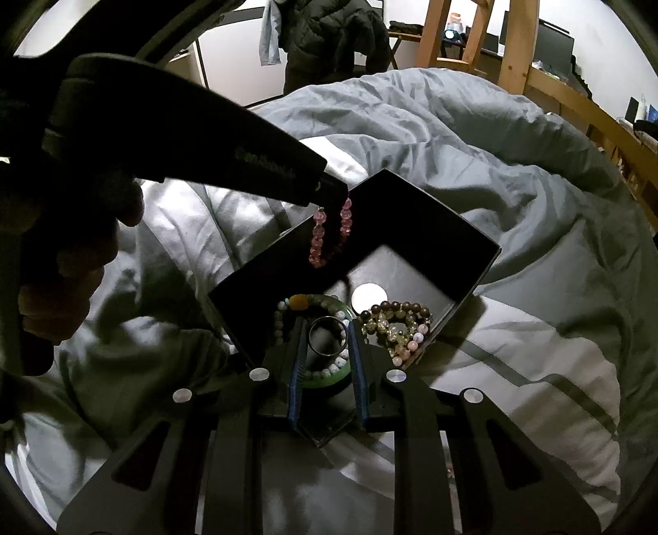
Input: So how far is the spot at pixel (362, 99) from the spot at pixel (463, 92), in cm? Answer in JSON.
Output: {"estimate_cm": 17.7}
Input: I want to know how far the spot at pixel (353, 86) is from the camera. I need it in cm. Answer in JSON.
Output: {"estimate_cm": 36.3}
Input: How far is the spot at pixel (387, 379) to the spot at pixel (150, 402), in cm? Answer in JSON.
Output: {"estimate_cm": 16.1}
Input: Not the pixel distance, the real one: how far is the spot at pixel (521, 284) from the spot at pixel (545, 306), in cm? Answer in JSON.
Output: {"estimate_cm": 3.0}
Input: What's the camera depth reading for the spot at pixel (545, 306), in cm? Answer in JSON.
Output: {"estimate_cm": 15.6}
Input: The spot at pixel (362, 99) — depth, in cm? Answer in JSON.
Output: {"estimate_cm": 30.1}
